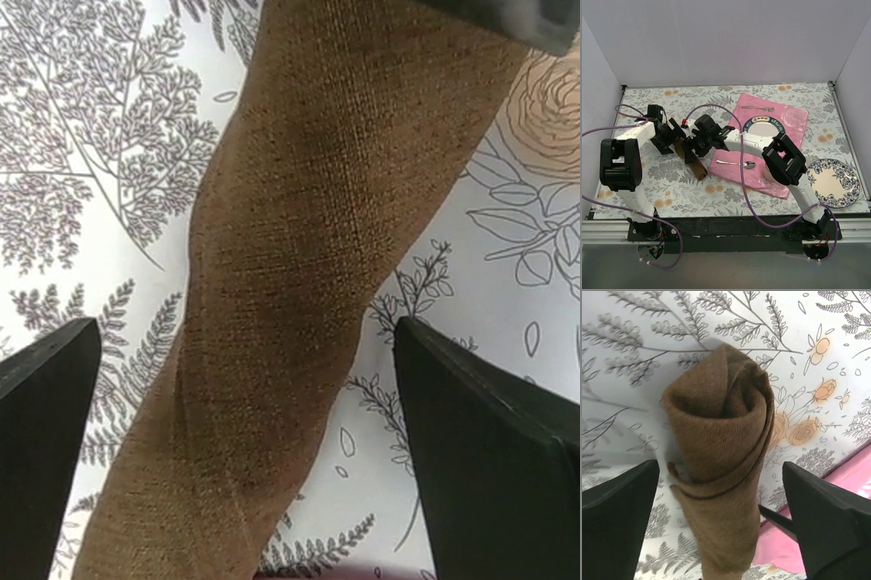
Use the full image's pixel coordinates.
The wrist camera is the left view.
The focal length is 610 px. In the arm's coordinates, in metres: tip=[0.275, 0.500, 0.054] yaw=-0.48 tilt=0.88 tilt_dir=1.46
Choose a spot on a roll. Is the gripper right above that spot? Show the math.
Roll: at (297, 247)
Going straight down, the gripper lands at: (244, 331)
Error right in the picture ≈ 0.016 m
Error up in the picture ≈ 0.021 m
Picture right, in the arm's axes = (cos(yaw), sin(yaw)) = (cos(-0.48), sin(-0.48)) = (0.887, -0.462)
Picture up, in the arm's axes = (-sin(yaw), cos(yaw)) = (0.462, 0.887)
Move = error right × picture right + error up × picture up = 0.016 × (0.887, -0.462) + 0.021 × (0.462, 0.887) = (0.024, 0.011) m
Goal = tip + move = (0.275, 0.500) + (0.024, 0.011) = (0.299, 0.511) m
Length of the move = √(0.024² + 0.011²) = 0.026 m
Lined up (within 0.02 m)? 0.026 ≥ 0.02, so no
